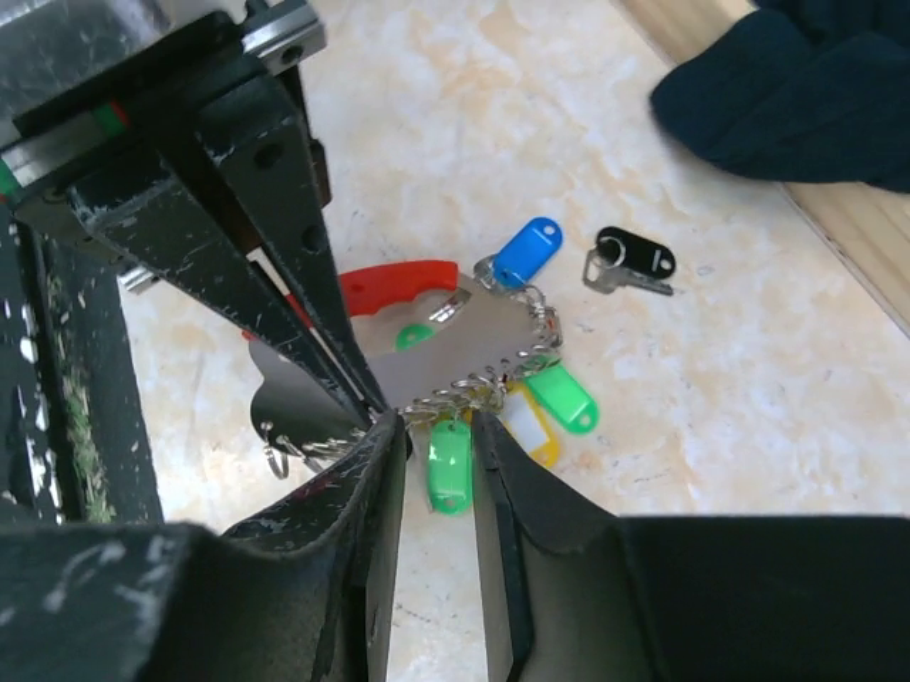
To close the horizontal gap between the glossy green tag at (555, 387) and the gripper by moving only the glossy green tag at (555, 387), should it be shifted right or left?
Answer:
left
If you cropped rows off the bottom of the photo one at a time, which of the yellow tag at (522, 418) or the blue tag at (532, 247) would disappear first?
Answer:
the yellow tag
